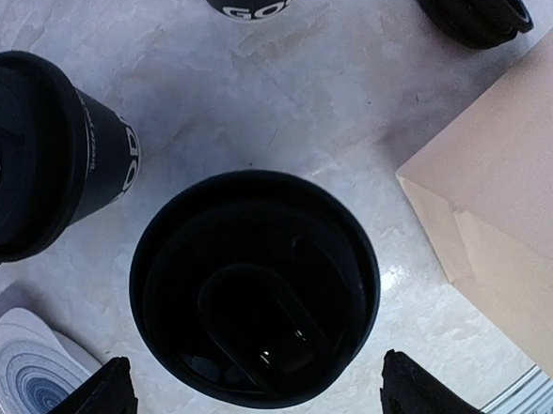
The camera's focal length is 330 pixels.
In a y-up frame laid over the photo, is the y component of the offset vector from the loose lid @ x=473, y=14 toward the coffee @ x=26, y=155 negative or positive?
negative

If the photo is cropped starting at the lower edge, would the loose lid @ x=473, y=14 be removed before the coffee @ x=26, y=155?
no

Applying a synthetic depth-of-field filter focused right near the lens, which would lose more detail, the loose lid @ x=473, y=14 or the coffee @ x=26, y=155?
the loose lid

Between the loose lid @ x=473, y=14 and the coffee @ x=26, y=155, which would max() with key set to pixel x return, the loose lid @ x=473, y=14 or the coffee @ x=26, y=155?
the loose lid

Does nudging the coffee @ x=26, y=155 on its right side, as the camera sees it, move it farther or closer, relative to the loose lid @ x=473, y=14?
farther

